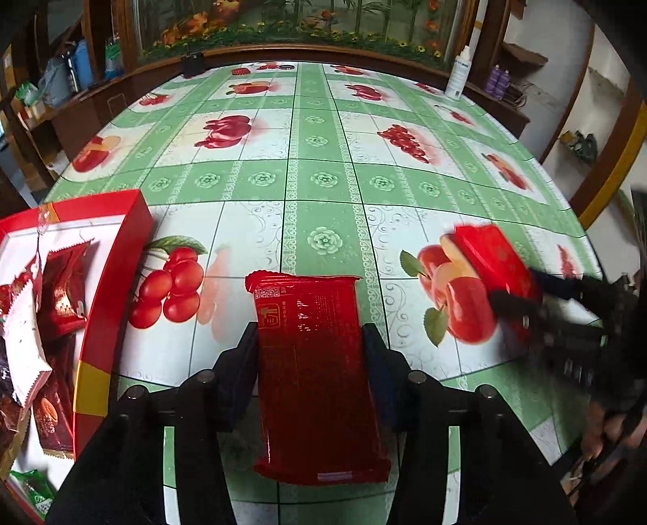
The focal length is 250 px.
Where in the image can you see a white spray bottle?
(459, 73)

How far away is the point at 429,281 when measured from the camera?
15.4 cm

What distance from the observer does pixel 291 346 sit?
107mm

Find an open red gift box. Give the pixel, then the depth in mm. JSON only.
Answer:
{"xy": [121, 259], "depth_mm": 113}

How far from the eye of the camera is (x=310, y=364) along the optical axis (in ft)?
0.341

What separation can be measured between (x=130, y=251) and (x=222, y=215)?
72 millimetres

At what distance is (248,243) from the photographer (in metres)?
0.159

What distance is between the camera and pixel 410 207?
193 millimetres

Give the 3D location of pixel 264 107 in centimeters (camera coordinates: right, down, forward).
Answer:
(-6.5, -21.5, 28.8)

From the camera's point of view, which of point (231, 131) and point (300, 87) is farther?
point (300, 87)

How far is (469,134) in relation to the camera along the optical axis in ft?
1.088

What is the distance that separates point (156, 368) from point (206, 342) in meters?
0.035

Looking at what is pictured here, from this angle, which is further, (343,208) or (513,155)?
(513,155)

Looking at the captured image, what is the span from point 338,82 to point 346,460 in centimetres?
54.1

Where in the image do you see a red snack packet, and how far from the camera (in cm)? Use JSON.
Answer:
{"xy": [316, 376], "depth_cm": 10.2}

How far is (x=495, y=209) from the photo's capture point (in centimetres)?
21.3

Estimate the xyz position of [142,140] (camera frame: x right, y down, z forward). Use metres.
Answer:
(-0.219, -0.161, 0.238)

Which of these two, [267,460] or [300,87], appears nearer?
[267,460]

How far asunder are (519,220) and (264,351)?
0.961 feet

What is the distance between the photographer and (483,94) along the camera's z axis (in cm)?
90.2
